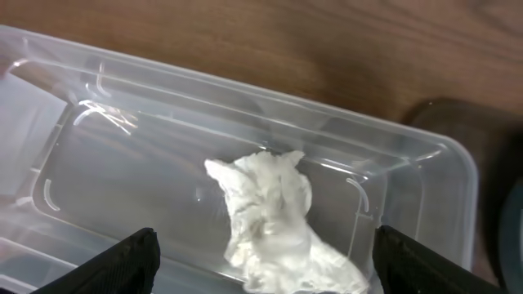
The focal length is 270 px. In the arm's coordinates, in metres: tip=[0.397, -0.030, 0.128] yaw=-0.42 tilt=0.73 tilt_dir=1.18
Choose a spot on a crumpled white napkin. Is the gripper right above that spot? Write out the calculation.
Crumpled white napkin: pixel (270, 216)
Going straight down, the gripper lands at: (265, 231)
Gap right in the image: about 0.004 m
Gap up in the image: about 0.011 m
Image right, in the arm's axes = (cos(yaw), sin(yaw)) = (cos(-0.42), sin(-0.42)) = (0.913, -0.408)
Image up, in the arm's axes = (-sin(yaw), cos(yaw)) = (0.408, 0.913)
Move = gap right * image right + gap up * image up = 0.004 * (0.913, -0.408) + 0.011 * (0.408, 0.913) = (0.008, 0.008) m
Goal = tip + move = (0.397, -0.030) + (0.008, 0.008) = (0.405, -0.022) m
Distance to move = sqrt(0.008^2 + 0.008^2) = 0.011 m
Lined up (within 0.02 m)? 0.011 < 0.02, so yes
